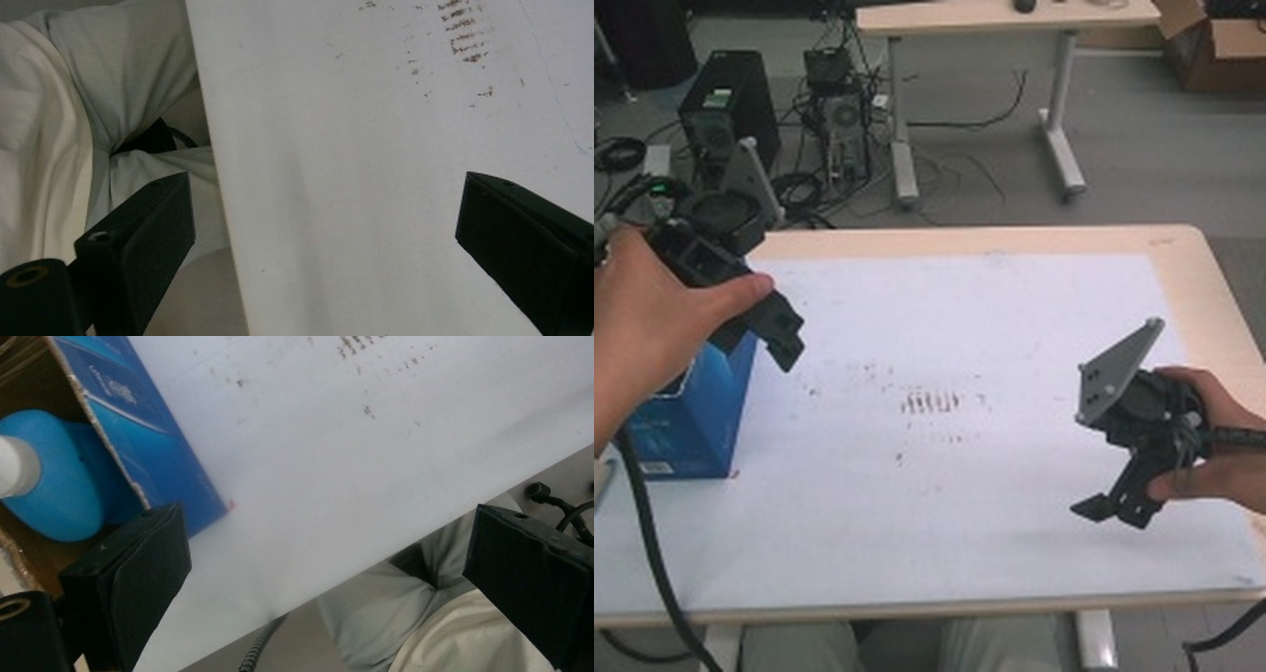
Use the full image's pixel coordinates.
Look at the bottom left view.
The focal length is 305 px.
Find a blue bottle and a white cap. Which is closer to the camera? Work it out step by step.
Blue bottle: at (59, 479), depth ≈ 17.6 cm
White cap: at (15, 465), depth ≈ 15.4 cm
Depths: 15.4 < 17.6
Closer to the camera: white cap
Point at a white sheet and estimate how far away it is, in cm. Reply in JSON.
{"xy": [364, 447], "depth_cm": 34.5}
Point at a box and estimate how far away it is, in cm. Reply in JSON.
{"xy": [150, 441], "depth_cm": 24.0}
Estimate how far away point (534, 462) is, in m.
0.352
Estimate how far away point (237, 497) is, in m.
0.348
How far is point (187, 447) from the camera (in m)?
0.327
